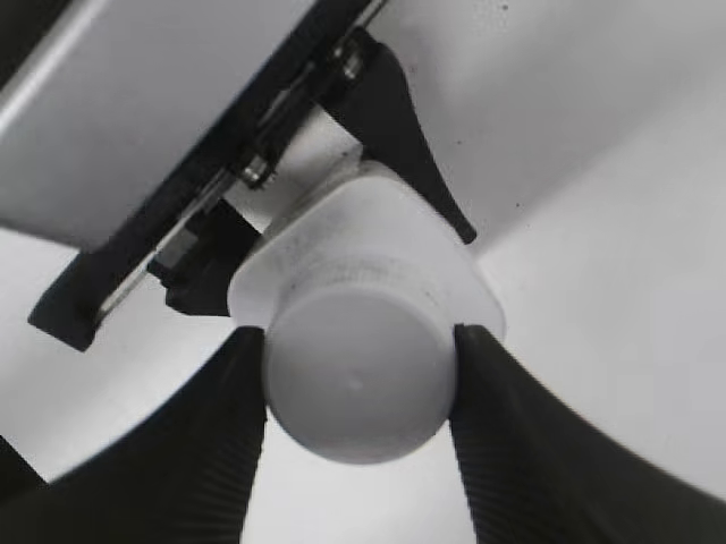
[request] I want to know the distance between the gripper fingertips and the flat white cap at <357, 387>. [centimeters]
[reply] Around 1.7cm
